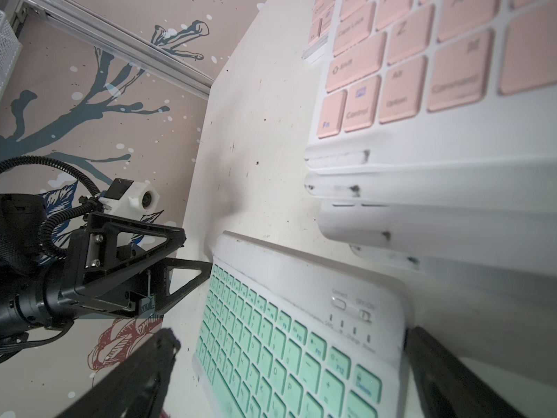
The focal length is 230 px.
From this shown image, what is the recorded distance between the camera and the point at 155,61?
0.560 meters

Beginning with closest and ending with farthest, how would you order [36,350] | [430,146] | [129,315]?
[430,146] < [129,315] < [36,350]

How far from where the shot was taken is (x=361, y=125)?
0.287 feet

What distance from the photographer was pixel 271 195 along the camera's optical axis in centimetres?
21.7

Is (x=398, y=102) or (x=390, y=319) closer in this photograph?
(x=398, y=102)

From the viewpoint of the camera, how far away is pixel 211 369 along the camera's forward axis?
237 millimetres

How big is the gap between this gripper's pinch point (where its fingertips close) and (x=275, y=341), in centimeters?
7.2

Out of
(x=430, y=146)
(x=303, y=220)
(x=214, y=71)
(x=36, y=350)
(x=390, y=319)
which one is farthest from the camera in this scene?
(x=214, y=71)

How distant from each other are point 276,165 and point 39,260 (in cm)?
25.2

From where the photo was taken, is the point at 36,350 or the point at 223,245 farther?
the point at 36,350

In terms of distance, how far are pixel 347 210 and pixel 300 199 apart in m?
0.080

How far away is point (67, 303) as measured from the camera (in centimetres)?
19.9

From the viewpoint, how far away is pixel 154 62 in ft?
1.839

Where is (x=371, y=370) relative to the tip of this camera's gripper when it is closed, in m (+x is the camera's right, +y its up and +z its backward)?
(0.035, -0.015, -0.004)

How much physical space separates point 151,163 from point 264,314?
0.517 meters

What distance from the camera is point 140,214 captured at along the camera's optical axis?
0.292m

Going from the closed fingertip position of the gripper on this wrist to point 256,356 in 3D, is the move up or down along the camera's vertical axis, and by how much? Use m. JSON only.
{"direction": "down", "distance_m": 0.051}

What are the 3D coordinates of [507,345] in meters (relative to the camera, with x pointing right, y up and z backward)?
(0.070, -0.039, -0.069)

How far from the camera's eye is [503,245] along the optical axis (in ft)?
0.179

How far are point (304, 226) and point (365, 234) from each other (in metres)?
0.079

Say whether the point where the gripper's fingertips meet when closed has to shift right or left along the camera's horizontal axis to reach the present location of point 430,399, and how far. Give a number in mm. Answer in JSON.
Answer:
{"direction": "right", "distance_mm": 48}

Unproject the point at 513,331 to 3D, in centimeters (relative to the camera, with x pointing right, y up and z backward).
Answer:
(7.2, -3.5, -6.8)

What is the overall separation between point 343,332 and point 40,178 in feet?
2.001

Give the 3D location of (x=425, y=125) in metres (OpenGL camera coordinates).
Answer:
(0.044, 0.023, -0.068)

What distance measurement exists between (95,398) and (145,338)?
581 millimetres

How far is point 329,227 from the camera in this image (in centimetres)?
10.7

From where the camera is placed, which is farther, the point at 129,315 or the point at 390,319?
the point at 129,315
